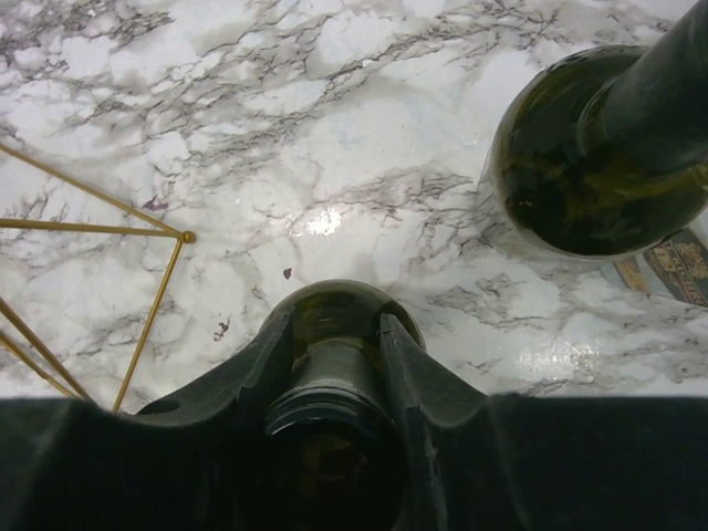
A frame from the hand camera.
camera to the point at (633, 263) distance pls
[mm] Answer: 249 millimeters
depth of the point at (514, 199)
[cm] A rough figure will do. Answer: 15 centimeters
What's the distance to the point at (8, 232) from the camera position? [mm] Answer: 445 millimeters
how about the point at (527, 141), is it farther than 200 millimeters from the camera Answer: no
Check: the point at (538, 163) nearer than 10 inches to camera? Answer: yes
